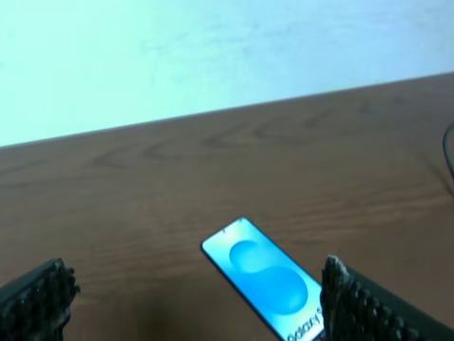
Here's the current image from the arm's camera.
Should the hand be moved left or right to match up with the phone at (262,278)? Right.
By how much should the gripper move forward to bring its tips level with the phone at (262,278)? 18.3 cm.
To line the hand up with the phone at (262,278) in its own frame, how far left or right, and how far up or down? Right by 7.0 cm and down by 18.4 cm.
